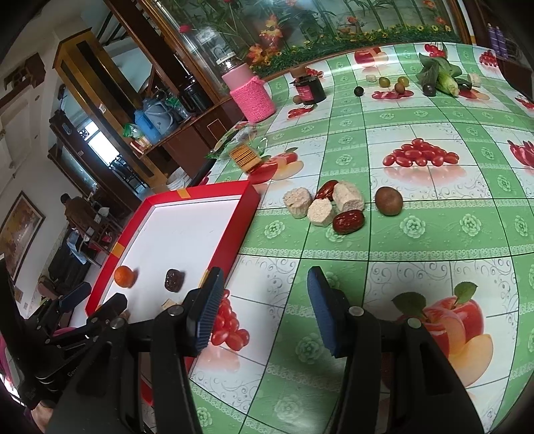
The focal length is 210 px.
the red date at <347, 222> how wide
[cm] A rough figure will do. Close to 2 cm.
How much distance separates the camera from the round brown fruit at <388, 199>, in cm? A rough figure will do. 14 cm from the camera.
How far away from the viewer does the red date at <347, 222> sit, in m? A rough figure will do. I'd say 0.16 m.
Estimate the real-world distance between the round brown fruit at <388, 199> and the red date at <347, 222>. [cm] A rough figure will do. About 4 cm, straight-line.
